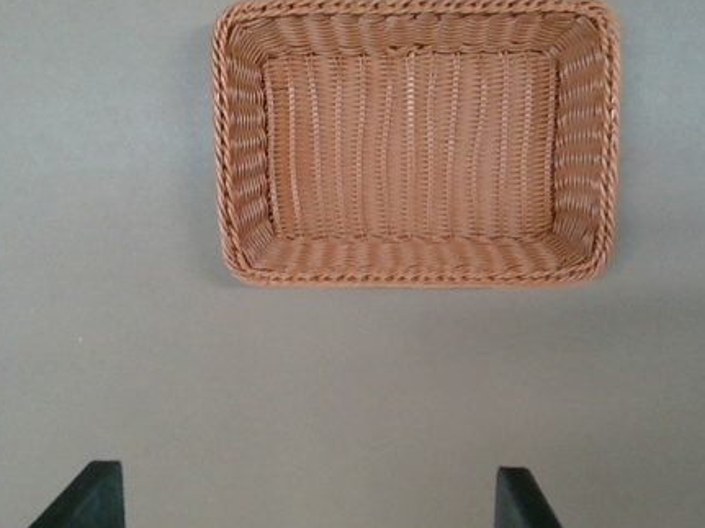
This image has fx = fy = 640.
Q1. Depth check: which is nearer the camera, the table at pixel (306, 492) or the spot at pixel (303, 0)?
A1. The spot at pixel (303, 0).

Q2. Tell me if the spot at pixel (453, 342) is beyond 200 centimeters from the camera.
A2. No.

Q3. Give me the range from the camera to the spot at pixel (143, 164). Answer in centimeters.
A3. 62.0 centimeters.

